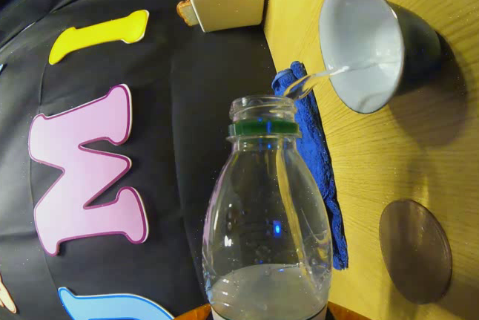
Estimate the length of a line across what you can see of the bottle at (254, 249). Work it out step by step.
Actual size ≈ 5.6 cm
Endpoints: (202, 249), (331, 249)
Size in the image = 331 - 202 = 129 px
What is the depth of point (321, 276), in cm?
10.0
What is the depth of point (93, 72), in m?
0.367
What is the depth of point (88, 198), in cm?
37.5
